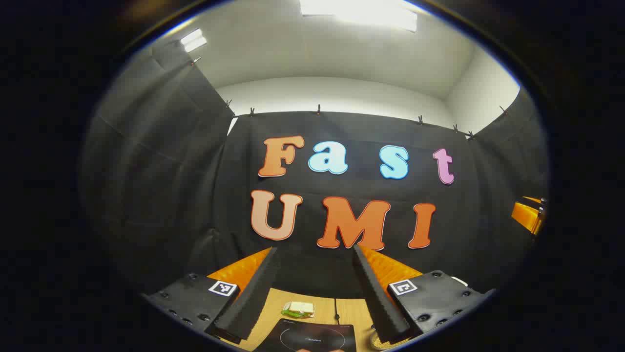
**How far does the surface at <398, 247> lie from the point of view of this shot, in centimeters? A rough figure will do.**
66 centimeters.

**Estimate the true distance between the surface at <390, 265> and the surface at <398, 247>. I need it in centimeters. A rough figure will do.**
76 centimeters.

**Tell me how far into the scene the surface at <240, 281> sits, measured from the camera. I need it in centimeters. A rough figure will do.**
8 centimeters.

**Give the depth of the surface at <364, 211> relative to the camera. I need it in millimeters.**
779 millimeters.

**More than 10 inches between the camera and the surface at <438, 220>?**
Yes.

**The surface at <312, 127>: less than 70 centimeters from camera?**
No.

